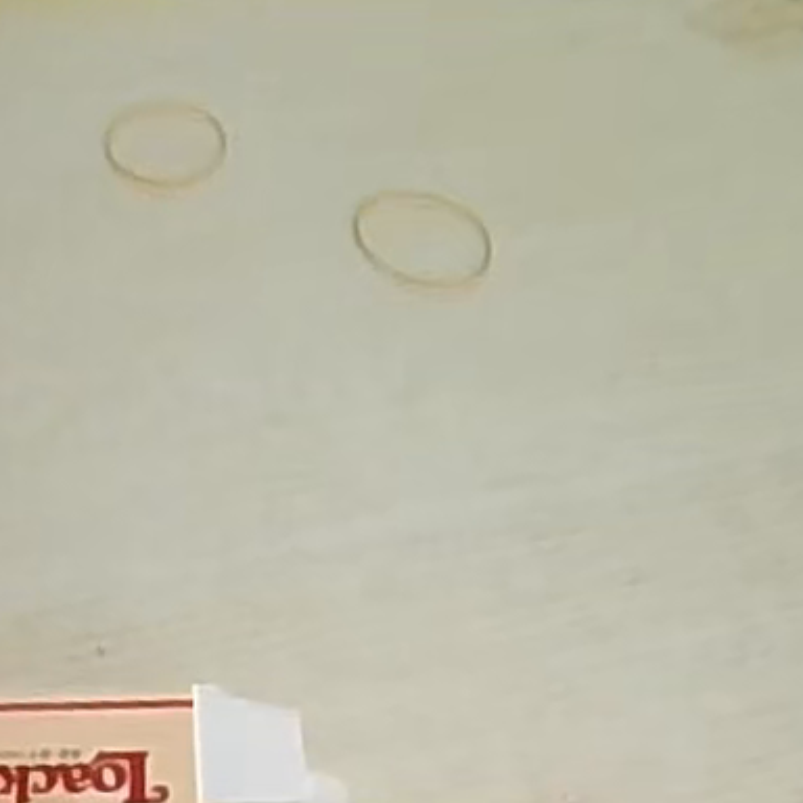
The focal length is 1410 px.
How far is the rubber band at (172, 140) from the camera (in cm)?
53.1
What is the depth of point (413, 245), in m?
0.501
